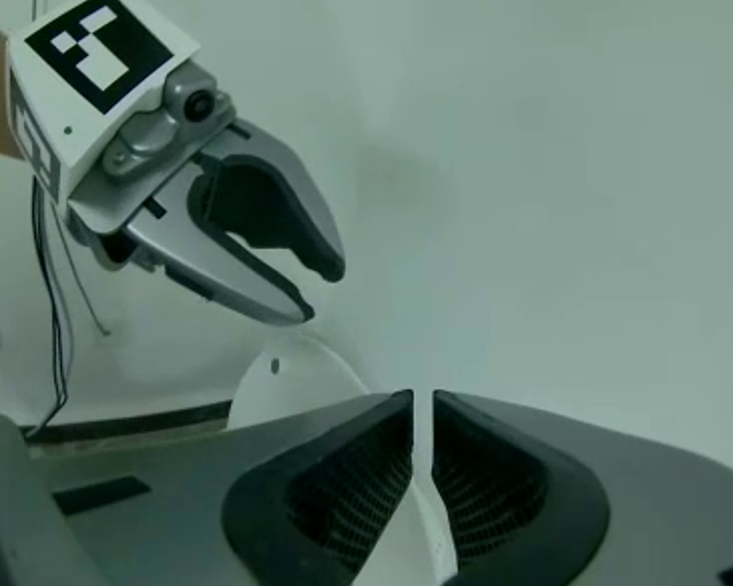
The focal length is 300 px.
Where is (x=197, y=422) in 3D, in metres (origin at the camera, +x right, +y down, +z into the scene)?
(-0.543, 0.417, 0.927)

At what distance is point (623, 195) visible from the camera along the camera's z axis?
27.0cm

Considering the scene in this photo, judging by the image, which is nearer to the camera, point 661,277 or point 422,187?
point 661,277

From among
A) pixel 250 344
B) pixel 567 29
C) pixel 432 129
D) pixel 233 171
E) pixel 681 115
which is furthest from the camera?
pixel 250 344

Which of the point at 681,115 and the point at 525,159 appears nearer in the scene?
the point at 681,115

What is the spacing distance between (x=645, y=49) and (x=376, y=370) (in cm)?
81.5

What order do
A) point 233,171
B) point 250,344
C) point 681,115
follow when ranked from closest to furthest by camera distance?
point 233,171 < point 681,115 < point 250,344

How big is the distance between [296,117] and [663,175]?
631mm

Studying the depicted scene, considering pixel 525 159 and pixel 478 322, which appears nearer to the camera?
pixel 525 159

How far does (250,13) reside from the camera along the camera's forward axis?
39.5 centimetres

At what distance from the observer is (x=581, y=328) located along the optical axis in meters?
0.341

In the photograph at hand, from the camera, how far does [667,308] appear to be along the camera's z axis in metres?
0.245

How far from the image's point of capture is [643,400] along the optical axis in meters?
0.276

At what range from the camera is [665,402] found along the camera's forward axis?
0.252 m

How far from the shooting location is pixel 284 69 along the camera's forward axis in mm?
487

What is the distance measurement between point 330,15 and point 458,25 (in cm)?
25.4

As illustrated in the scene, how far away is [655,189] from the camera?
0.236 m

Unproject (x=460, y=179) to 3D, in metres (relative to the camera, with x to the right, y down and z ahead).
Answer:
(0.162, -0.198, 0.488)

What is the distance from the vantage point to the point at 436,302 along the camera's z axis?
0.572 metres

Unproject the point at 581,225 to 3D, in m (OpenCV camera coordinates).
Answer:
(0.276, -0.082, 0.324)

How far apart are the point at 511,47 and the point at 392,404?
549mm

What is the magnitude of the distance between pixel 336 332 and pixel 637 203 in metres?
0.792

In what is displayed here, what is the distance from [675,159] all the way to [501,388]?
0.417 meters
